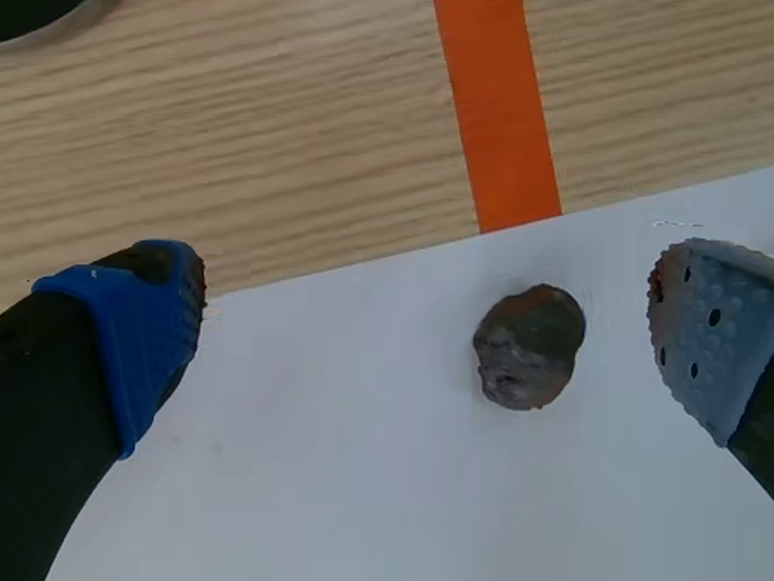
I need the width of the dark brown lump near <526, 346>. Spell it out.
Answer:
two centimetres
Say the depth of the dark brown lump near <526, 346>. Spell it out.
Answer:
fifteen centimetres
